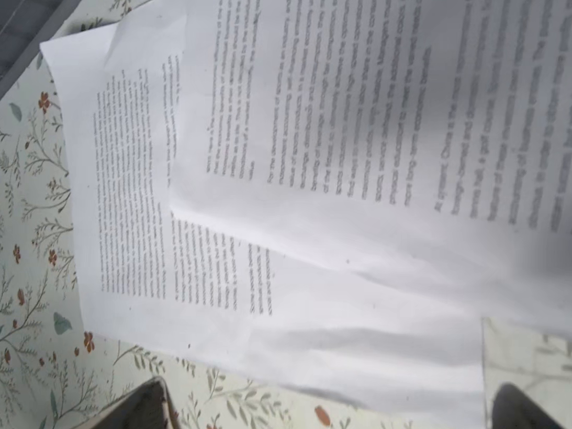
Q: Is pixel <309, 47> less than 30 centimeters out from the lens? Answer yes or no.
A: Yes
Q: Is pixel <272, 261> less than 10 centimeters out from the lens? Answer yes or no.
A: No
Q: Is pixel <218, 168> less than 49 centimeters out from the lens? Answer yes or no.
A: Yes
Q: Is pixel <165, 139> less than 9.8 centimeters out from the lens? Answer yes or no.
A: No
